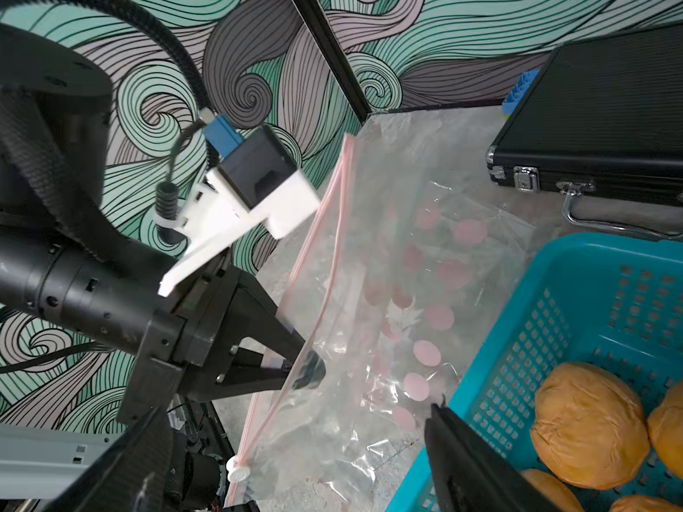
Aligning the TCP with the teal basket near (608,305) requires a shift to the right.
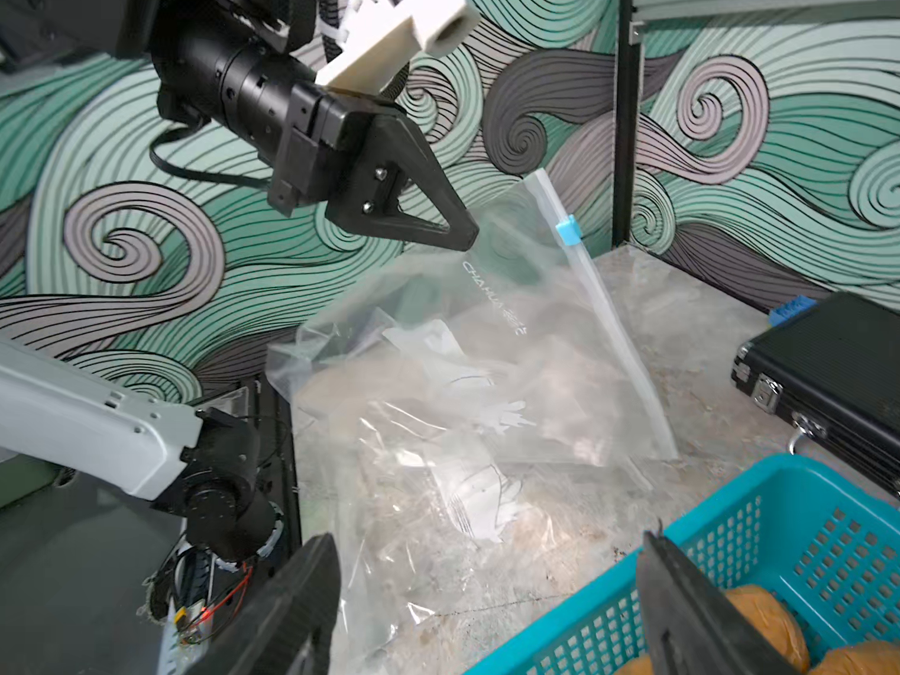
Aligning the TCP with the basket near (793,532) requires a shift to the right.
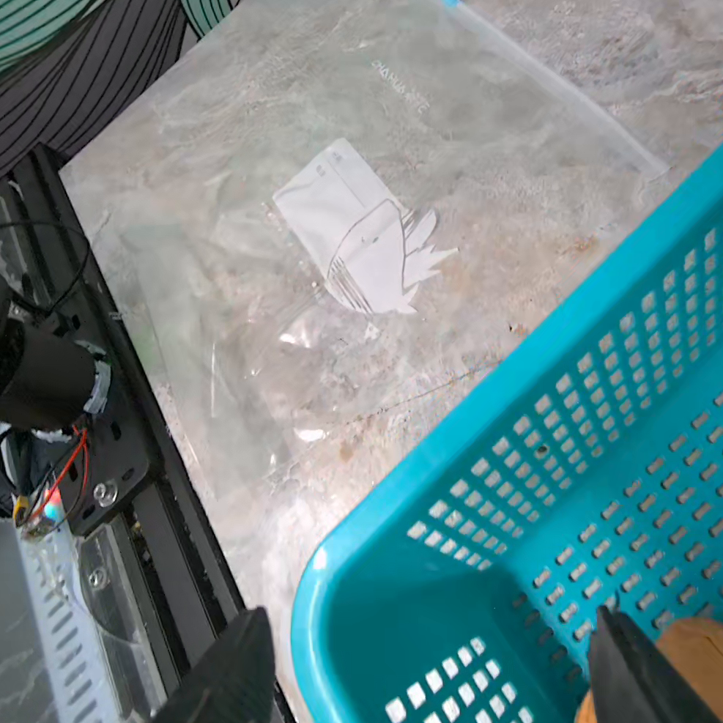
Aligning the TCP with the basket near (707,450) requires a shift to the right.
